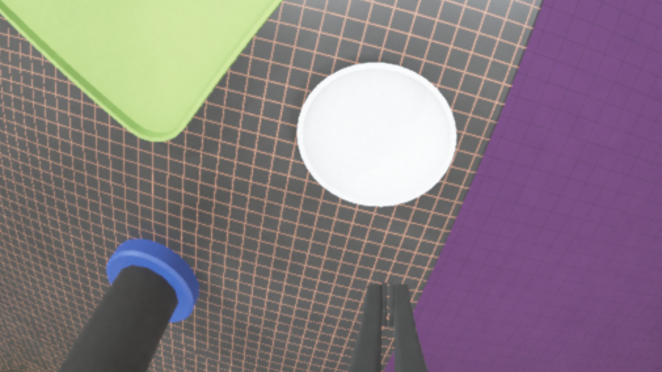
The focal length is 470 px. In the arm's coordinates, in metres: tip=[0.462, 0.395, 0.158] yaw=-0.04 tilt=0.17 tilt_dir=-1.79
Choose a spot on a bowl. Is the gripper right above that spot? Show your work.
Bowl: pixel (376, 134)
Where the gripper would land: (393, 141)
Error right in the image ≈ -0.011 m
Error up in the image ≈ 0.006 m
Image right, in the arm's axes = (cos(yaw), sin(yaw)) = (cos(-0.04), sin(-0.04)) = (0.999, -0.040)
Image up, in the arm's axes = (-sin(yaw), cos(yaw)) = (0.040, 0.999)
Move = error right * image right + error up * image up = -0.011 * (0.999, -0.040) + 0.006 * (0.040, 0.999) = (-0.011, 0.006) m
Target = tip + move = (0.462, 0.395) + (-0.011, 0.006) = (0.451, 0.401) m
Length of the move = sqrt((-0.011)^2 + 0.006^2) = 0.013 m
Lined up (within 0.02 m)? 0.013 < 0.02, so yes
